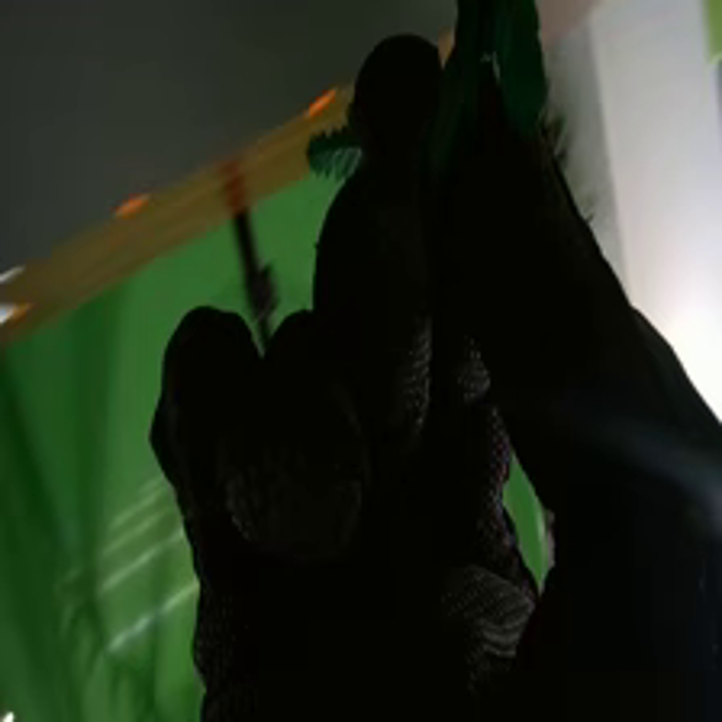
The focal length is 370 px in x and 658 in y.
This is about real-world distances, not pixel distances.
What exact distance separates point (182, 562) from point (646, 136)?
2586 millimetres

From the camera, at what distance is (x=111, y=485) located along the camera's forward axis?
3.970ft

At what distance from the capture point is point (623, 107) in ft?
6.67

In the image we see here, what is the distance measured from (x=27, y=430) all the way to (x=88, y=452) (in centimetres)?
17.6

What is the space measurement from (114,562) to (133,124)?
131.0 cm

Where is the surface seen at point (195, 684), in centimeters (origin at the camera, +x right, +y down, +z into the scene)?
(-59.4, 64.4, 126.6)

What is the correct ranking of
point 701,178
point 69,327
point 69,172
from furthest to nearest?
1. point 701,178
2. point 69,327
3. point 69,172

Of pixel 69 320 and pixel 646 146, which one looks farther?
pixel 646 146

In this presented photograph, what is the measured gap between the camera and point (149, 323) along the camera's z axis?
1236mm

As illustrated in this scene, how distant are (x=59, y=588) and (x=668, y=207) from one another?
2970 millimetres

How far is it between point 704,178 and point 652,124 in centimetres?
30.9

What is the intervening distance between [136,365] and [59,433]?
0.26m

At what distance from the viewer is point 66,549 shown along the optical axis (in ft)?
3.88

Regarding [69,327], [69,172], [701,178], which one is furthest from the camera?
[701,178]

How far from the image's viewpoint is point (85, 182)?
0.23m

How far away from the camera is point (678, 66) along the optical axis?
1916 millimetres

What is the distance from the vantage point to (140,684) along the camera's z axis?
4.035 feet

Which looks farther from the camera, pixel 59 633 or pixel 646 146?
pixel 646 146

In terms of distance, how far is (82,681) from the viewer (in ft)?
3.92

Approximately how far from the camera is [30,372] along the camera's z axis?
1153 mm

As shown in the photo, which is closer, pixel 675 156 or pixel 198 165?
pixel 198 165

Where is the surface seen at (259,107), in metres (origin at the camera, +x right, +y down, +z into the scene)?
(-0.078, -0.104, 0.268)

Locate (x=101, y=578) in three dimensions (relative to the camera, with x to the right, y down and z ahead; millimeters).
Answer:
(-879, 414, 1205)
